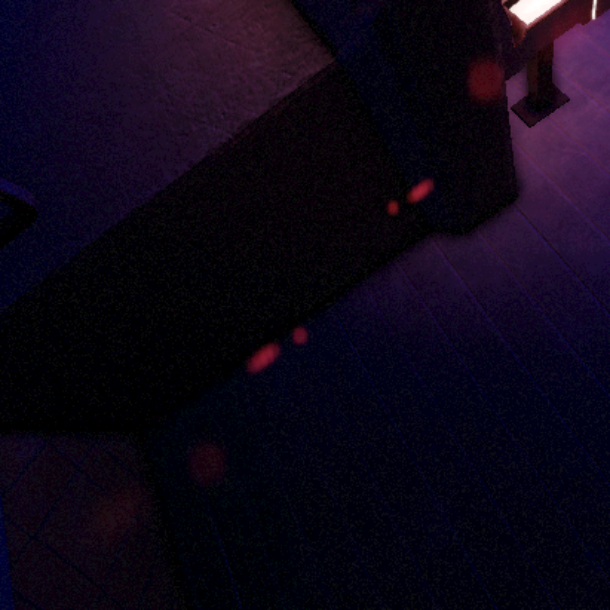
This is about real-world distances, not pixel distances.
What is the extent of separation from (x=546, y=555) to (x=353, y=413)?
90.1 inches

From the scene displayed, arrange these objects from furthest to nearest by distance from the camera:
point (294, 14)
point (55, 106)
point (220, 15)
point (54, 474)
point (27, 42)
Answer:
point (54, 474), point (27, 42), point (55, 106), point (220, 15), point (294, 14)

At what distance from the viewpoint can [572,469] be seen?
14.6 feet

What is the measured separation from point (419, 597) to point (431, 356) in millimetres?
2323

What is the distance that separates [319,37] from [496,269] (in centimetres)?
324

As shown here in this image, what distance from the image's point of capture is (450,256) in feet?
17.9

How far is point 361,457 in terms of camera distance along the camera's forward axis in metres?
5.38

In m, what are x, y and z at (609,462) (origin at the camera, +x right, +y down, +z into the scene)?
(2.86, 1.46, 4.31)

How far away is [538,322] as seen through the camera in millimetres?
4859

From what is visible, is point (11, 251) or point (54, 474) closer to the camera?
point (11, 251)

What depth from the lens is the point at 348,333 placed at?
229 inches

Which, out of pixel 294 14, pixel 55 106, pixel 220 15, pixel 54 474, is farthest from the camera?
pixel 54 474

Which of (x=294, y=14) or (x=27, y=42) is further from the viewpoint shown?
(x=27, y=42)

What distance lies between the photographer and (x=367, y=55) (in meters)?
2.92

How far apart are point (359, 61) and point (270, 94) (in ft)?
2.18

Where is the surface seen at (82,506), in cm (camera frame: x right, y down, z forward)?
(-230, 209, 551)

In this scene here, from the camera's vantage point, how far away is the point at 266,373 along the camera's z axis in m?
6.19

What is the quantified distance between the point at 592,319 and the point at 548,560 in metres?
2.31

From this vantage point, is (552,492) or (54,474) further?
(54,474)

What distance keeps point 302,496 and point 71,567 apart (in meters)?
2.28

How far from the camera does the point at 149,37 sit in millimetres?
4038

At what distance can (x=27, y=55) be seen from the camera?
482cm

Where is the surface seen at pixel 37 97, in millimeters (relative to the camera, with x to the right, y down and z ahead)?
(-2441, -1942, 4515)
